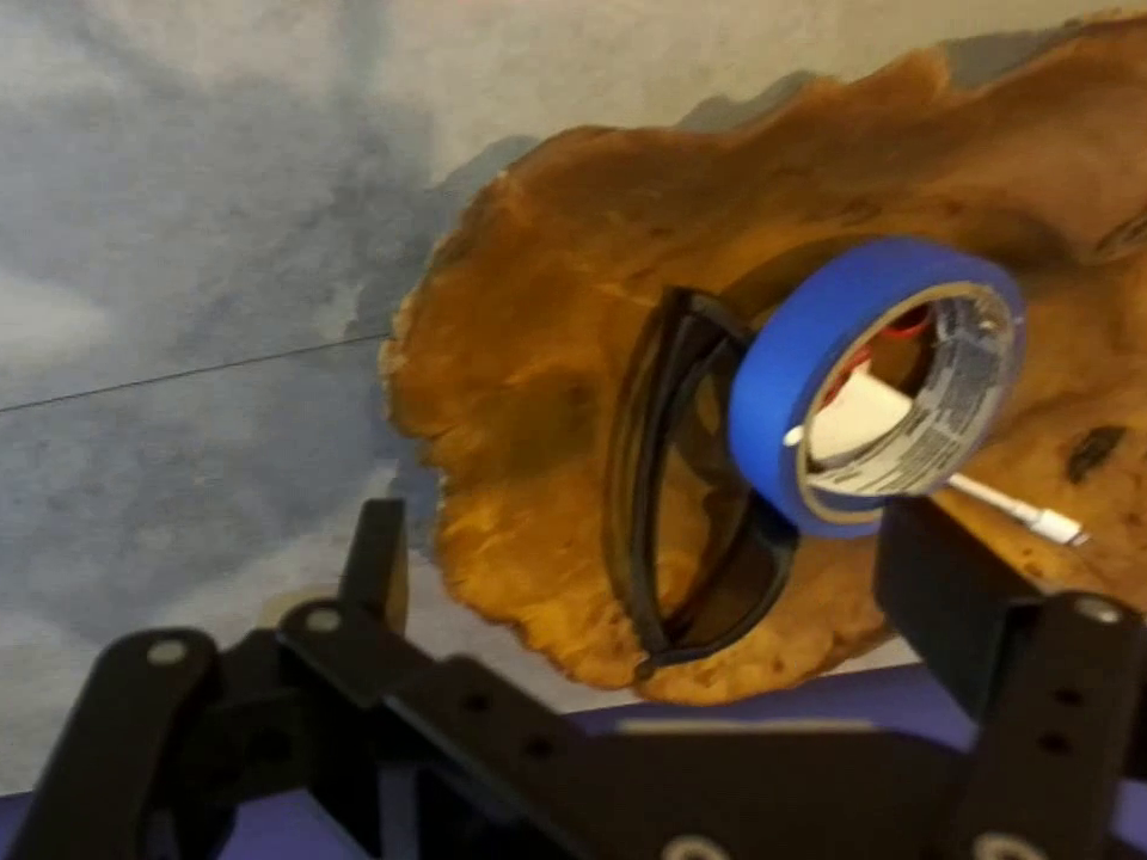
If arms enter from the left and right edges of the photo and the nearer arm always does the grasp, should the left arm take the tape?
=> no
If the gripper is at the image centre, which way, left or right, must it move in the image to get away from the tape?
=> left
